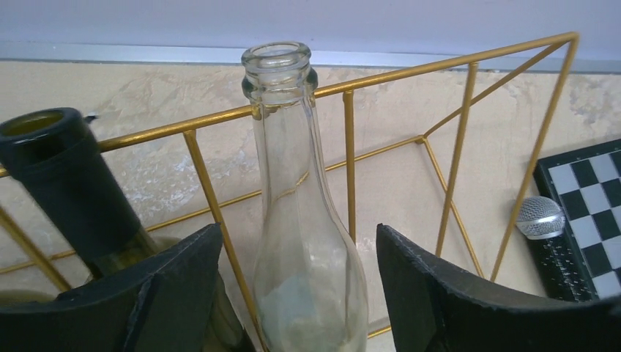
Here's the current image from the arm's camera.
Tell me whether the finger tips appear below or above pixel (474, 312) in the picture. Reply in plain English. In the picture, the finger tips are above pixel (474, 312).
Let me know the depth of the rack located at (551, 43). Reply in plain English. Maybe 20.4 centimeters.
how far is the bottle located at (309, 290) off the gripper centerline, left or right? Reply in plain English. 0.4 centimeters right, approximately.
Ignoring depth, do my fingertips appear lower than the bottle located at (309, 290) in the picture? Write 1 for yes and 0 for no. 0.
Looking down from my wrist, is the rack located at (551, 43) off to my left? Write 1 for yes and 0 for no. 0
